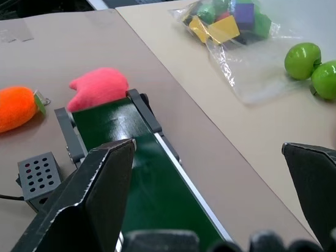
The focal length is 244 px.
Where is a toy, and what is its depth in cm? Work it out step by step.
Pixel: (20, 107)
Opposite edges: (19, 87), (19, 126)
Apparent size = 126 - 87 = 39 px
Actual size ≈ 6.0 cm
Distance from the camera = focal length × actual size / apparent size = 244 × 6.0 / 39 = 37.5 cm
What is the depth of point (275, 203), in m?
0.323
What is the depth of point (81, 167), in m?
0.067
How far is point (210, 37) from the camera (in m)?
0.556
